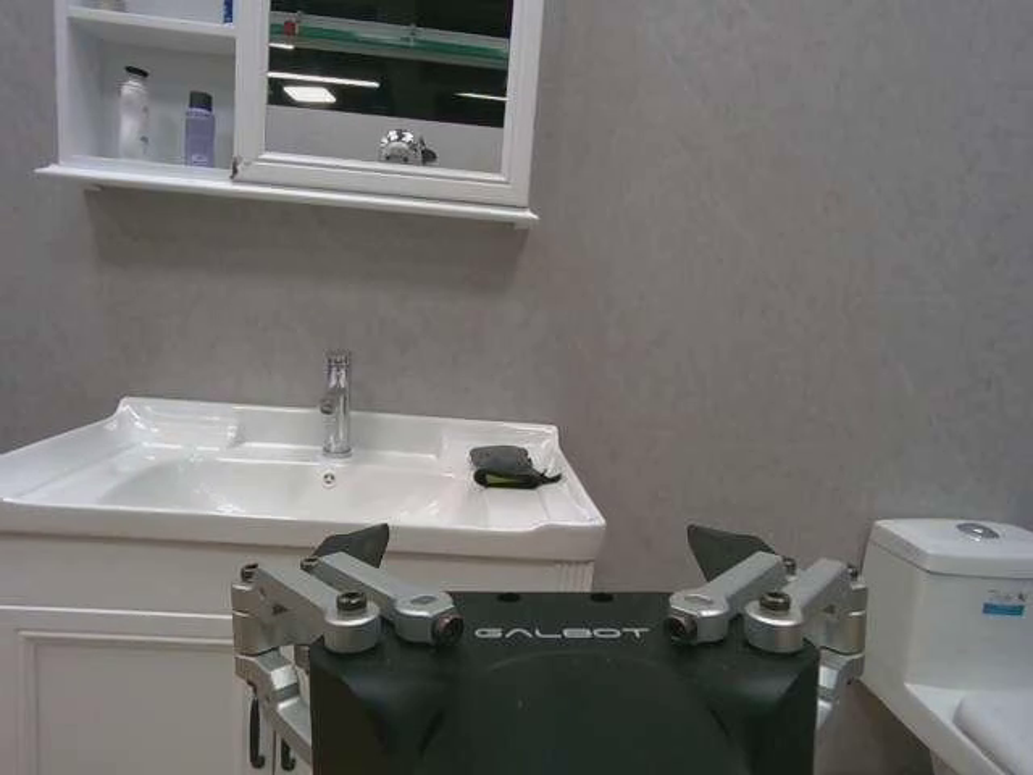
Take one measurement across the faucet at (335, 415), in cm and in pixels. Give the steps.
True size ~ 19.1 cm
Endpoints: (335, 351), (335, 457)
Apparent size = 457 - 351 = 106 px
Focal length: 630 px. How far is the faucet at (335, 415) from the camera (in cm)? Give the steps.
Distance from the camera = focal length * true size / apparent size = 630 * 19.1 / 106 = 113.5 cm
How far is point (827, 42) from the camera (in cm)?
113.4
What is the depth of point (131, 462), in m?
1.035
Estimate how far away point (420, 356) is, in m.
1.179
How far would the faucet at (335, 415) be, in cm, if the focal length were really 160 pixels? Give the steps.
Distance from the camera = focal length * true size / apparent size = 160 * 19.1 / 106 = 28.8 cm
